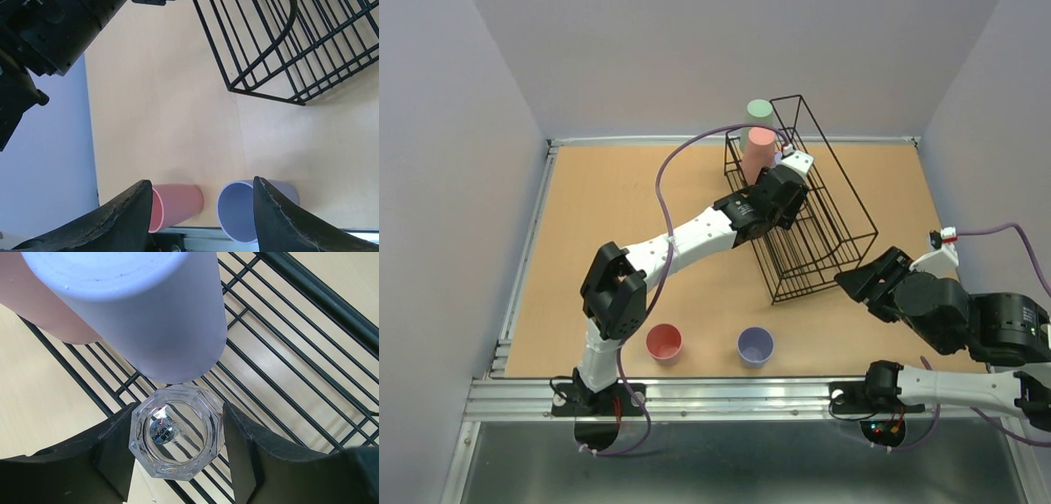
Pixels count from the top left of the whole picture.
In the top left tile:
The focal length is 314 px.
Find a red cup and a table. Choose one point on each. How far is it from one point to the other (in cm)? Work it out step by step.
Red cup: at (176, 202), depth: about 51.1 cm
Table: at (164, 97), depth: about 63.9 cm
Gap in the image plane: about 19.6 cm
Depth gap = 63.9 - 51.1 = 12.8 cm
Distance = sqrt(gap in the image plane^2 + depth gap^2) = sqrt(19.6^2 + 12.8^2) = 23.4 cm
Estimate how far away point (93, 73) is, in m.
0.837
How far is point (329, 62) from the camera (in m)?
0.410
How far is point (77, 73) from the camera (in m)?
0.900
